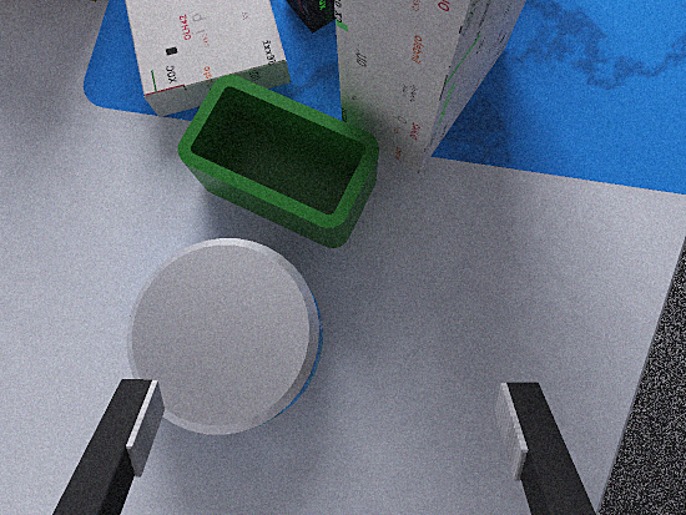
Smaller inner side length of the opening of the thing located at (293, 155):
3.7 centimeters
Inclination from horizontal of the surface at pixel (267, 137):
1°
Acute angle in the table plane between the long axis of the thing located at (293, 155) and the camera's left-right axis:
26°
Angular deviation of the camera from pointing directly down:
12°
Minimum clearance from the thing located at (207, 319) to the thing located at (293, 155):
1.7 centimeters
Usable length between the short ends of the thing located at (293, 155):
7.3 centimeters
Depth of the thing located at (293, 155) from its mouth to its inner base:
3.5 centimeters
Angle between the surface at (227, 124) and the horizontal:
90°
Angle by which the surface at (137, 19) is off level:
1°
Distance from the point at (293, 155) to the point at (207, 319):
9.8 centimeters
